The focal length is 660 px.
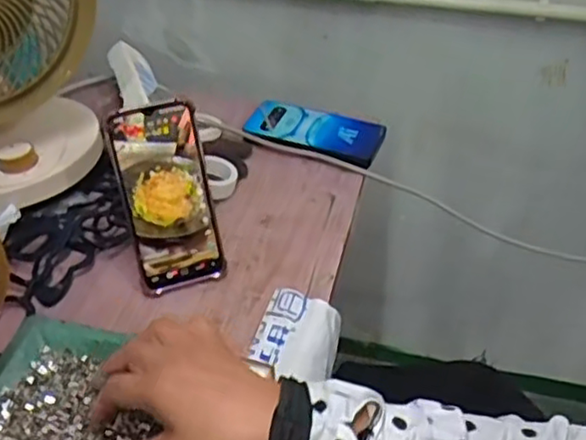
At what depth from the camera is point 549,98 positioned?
95.8 centimetres

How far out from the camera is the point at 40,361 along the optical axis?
469 mm

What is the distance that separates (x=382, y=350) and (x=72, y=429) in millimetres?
1082

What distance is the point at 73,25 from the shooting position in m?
0.616

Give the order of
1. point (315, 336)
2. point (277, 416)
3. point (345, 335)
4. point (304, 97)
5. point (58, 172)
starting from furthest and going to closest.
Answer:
point (345, 335), point (304, 97), point (58, 172), point (315, 336), point (277, 416)

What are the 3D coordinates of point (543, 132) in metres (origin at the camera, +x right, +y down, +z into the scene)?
(0.385, -0.134, 1.020)

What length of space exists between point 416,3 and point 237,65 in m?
0.327

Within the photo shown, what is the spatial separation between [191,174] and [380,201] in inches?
21.17

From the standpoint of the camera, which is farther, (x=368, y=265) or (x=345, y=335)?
(x=345, y=335)

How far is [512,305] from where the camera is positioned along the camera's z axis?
1.264 meters

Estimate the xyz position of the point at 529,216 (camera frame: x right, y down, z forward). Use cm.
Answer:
(40.5, -0.7, 113.6)

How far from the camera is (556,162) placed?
1.052m

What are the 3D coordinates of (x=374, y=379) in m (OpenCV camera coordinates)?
(0.178, 0.347, 1.444)

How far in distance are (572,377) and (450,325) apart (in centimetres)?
29.1

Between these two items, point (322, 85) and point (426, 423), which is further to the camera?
point (322, 85)

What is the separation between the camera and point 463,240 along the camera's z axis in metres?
1.150

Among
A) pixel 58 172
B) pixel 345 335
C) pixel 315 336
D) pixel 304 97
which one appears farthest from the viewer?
pixel 345 335

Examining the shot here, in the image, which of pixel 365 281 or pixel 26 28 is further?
pixel 365 281

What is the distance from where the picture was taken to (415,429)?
0.380 m

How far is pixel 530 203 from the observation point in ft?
3.678

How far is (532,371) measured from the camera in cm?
139.3

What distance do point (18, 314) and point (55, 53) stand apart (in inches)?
9.67

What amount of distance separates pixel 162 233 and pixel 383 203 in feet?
1.807
